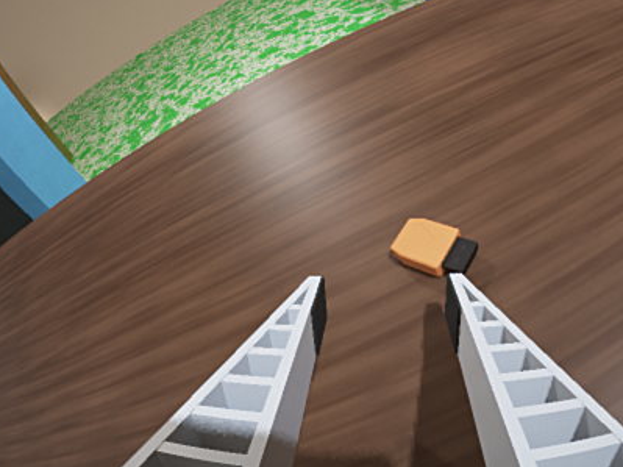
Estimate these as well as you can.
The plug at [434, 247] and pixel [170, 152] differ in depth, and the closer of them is the plug at [434, 247].
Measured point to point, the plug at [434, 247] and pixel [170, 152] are 9.4 inches apart.
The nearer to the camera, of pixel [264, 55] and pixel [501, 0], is pixel [501, 0].
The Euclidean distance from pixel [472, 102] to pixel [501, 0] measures 5.2 inches.
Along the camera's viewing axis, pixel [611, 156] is 5.7 inches out.
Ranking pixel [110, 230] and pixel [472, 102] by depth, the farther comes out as pixel [110, 230].
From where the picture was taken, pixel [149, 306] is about 8.6 inches away.
